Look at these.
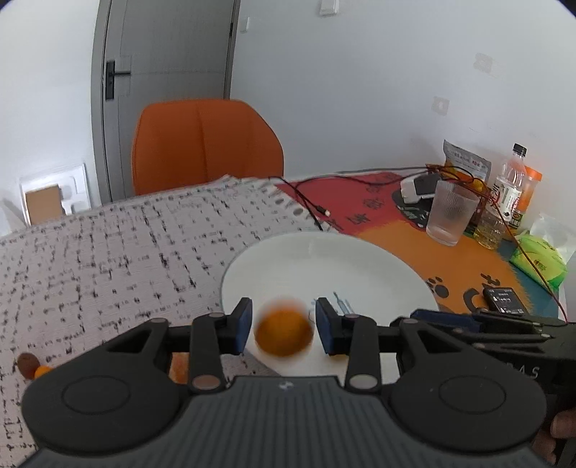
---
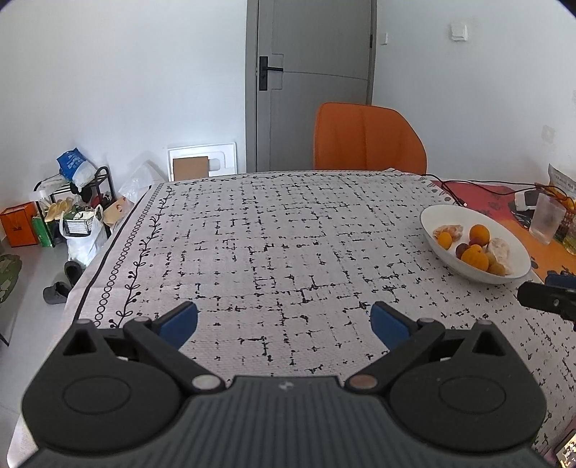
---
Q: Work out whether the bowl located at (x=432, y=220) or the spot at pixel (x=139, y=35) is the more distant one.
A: spot at pixel (x=139, y=35)
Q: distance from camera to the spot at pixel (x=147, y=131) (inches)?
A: 59
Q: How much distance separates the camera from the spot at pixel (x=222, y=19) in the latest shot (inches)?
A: 47
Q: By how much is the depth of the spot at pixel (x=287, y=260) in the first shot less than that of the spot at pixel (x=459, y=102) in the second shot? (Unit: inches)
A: 24
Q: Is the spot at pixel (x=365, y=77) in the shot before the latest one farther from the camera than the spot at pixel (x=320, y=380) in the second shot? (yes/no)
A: yes
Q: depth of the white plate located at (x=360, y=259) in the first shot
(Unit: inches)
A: 12
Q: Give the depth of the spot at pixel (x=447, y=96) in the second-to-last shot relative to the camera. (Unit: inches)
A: 23
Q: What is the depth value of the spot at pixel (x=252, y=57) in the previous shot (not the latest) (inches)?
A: 49
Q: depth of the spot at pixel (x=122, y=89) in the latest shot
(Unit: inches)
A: 51
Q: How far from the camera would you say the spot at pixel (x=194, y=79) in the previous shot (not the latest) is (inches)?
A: 53
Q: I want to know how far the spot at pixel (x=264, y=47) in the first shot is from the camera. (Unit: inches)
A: 45
